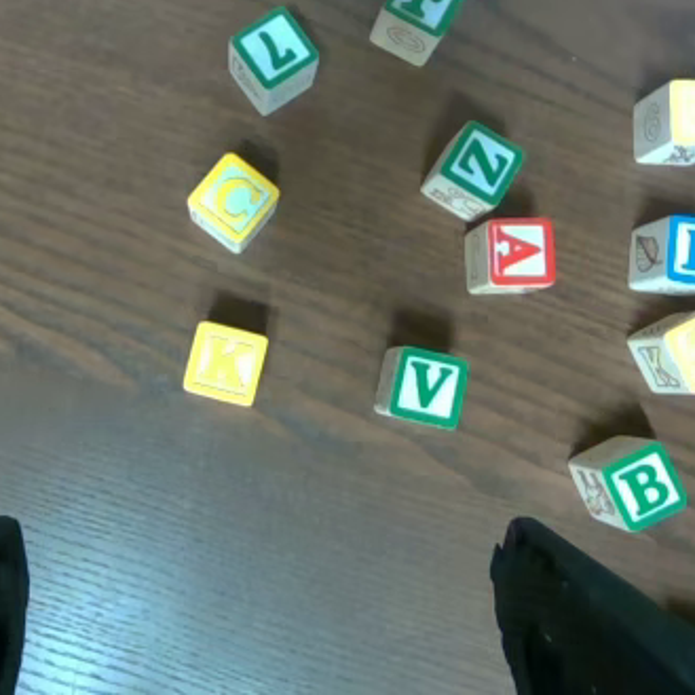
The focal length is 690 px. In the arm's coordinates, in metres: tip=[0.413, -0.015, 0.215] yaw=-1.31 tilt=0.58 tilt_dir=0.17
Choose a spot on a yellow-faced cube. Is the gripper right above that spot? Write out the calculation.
Yellow-faced cube: pixel (235, 197)
Spot straight below the gripper: (223, 446)
Gap right in the picture ≈ 0.003 m
Gap up in the picture ≈ 0.108 m
Picture right, in the arm's axes = (cos(yaw), sin(yaw)) = (cos(-1.31), sin(-1.31)) = (0.258, -0.966)
Picture up, in the arm's axes = (-sin(yaw), cos(yaw)) = (0.966, 0.258)
Move = gap right × picture right + gap up × picture up = 0.003 × (0.258, -0.966) + 0.108 × (0.966, 0.258) = (0.105, 0.025) m
Goal = tip + move = (0.413, -0.015) + (0.105, 0.025) = (0.518, 0.010) m
Length of the move = √(0.105² + 0.025²) = 0.108 m
Lined up (within 0.02 m)? 0.108 ≥ 0.02, so no
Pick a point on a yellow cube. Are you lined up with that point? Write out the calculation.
Yellow cube: pixel (689, 358)
Spot straight below the gripper: (223, 446)
Gap right in the picture ≈ 0.202 m
Gap up in the picture ≈ 0.041 m
Picture right, in the arm's axes = (cos(yaw), sin(yaw)) = (cos(-1.31), sin(-1.31)) = (0.258, -0.966)
Picture up, in the arm's axes = (-sin(yaw), cos(yaw)) = (0.966, 0.258)
Move = gap right × picture right + gap up × picture up = 0.202 × (0.258, -0.966) + 0.041 × (0.966, 0.258) = (0.092, -0.185) m
Goal = tip + move = (0.413, -0.015) + (0.092, -0.185) = (0.505, -0.200) m
Length of the move = √(0.092² + (-0.185)²) = 0.207 m
Lined up (within 0.02 m)? 0.207 ≥ 0.02, so no
